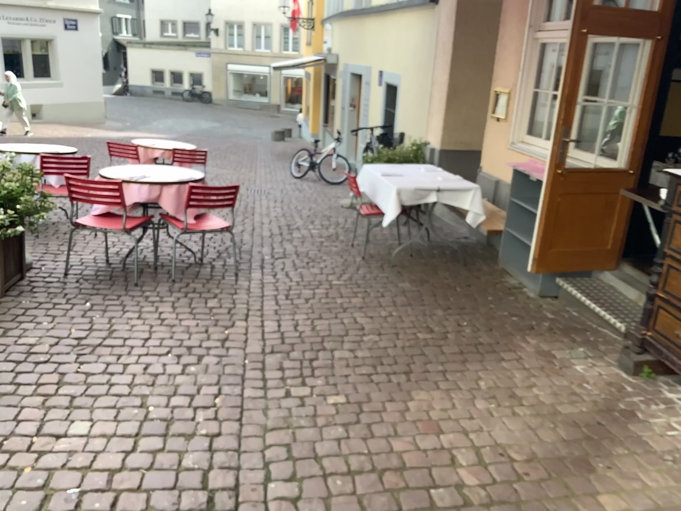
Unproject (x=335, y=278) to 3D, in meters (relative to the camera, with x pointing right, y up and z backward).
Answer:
(-0.04, -0.18, -4.69)

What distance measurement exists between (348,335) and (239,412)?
3.56ft

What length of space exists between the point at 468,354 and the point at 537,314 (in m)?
0.97

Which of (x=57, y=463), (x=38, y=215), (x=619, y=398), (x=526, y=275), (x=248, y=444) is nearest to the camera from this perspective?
(x=57, y=463)

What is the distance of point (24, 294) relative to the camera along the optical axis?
3.81 meters

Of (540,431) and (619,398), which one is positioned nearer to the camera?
(540,431)

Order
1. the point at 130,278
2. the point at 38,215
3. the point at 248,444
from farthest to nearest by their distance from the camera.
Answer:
the point at 130,278 → the point at 38,215 → the point at 248,444

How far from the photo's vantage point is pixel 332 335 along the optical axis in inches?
138

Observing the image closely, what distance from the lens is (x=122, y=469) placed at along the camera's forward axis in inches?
82.4

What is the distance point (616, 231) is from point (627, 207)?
0.66 feet

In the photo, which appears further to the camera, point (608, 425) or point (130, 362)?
point (130, 362)

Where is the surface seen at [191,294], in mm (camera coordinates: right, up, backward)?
(-1056, -277, -4127)

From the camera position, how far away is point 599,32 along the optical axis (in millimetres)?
3567

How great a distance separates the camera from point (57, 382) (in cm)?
269

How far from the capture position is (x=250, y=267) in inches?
193

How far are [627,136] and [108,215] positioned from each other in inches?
141

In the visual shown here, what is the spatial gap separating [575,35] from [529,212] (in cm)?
148

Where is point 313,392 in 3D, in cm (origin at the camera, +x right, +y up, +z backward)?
(-13, -65, -278)

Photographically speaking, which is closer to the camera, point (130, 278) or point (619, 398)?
point (619, 398)

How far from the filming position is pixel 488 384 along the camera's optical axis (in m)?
2.93

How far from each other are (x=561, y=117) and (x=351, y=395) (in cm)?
227

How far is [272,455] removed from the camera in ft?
7.39

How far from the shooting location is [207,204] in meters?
4.46
